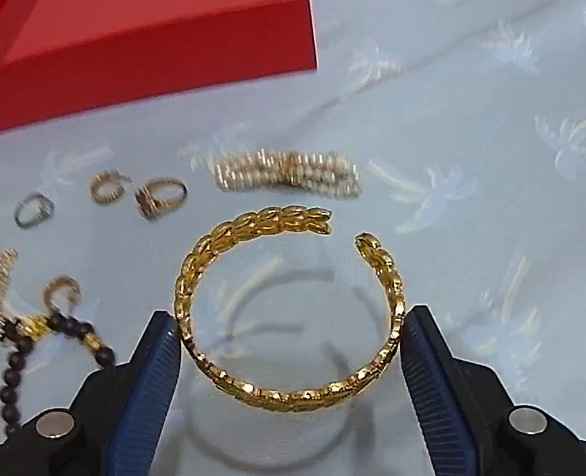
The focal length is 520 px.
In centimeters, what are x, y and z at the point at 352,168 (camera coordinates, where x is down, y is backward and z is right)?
(-3.1, -22.8, 2.7)

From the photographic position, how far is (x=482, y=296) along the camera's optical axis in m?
0.186

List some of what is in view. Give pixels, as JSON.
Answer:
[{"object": "gold cuff bangle", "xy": [289, 301]}]

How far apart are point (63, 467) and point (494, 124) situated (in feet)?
0.770

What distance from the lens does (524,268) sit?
190 millimetres

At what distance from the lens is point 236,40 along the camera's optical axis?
258 mm

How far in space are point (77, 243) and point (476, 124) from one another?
0.200m

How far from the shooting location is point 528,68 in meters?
0.260

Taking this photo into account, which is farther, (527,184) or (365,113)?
(365,113)

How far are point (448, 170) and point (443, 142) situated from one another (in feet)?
0.061

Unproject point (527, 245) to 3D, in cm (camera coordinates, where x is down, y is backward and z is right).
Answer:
(0.5, -19.6, 9.6)

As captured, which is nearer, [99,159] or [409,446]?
[409,446]

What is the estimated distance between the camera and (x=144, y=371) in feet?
0.312

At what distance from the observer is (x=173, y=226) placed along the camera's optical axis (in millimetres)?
227

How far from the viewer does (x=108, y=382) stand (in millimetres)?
91

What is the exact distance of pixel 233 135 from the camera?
25.8 cm

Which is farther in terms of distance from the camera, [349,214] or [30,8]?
[30,8]

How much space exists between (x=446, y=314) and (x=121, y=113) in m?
0.208
